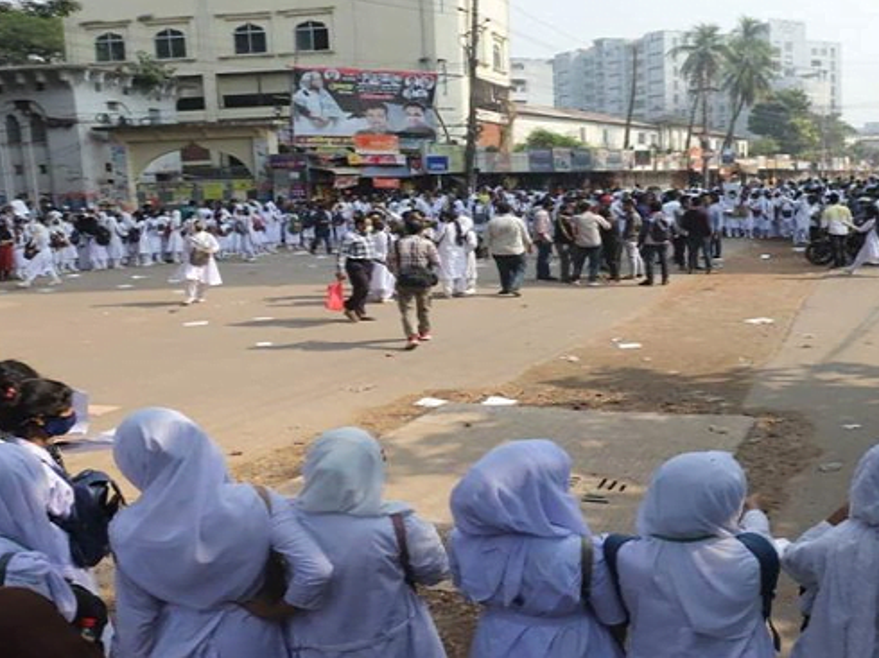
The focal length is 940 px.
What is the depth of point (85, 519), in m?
3.150
